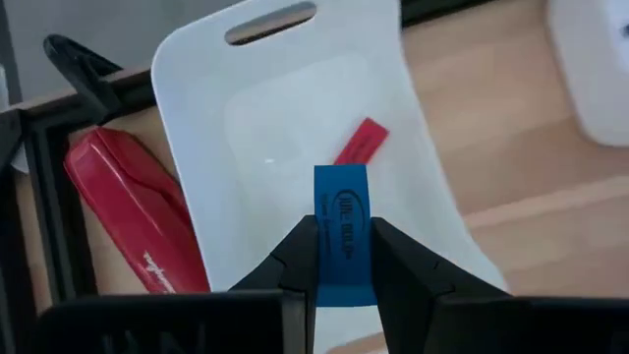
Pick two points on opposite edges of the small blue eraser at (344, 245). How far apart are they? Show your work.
True size ~ 4.5 cm
Edge pixels: (342, 165), (347, 306)
Size in the image = sqrt((347 - 342)**2 + (306 - 165)**2) = 141 px
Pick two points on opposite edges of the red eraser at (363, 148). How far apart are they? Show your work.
True size ~ 2.0 cm
Edge pixels: (350, 139), (372, 155)
Size in the image = sqrt((372 - 350)**2 + (155 - 139)**2) = 27 px
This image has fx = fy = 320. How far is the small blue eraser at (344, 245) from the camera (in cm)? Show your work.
Distance = focal length * true size / size in the image = 320 * 4.5 / 141 = 10.2 cm
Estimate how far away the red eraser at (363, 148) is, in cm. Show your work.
Distance = focal length * true size / size in the image = 320 * 2.0 / 27 = 23.7 cm
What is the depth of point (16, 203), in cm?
25.7
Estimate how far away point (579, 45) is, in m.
0.22
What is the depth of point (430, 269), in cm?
7.0
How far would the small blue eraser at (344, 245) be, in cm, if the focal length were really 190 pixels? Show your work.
Distance = focal length * true size / size in the image = 190 * 4.5 / 141 = 6.1 cm
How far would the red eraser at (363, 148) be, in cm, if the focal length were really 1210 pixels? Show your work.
Distance = focal length * true size / size in the image = 1210 * 2.0 / 27 = 89.6 cm
